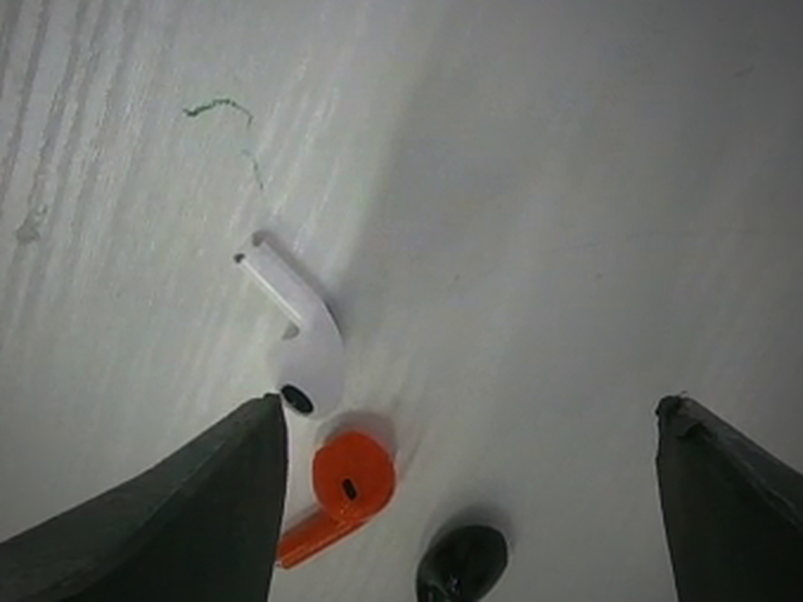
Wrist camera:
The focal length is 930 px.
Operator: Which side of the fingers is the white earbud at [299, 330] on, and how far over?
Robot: 0.031 meters to the left
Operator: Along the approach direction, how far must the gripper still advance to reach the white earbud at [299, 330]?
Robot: 0.022 meters
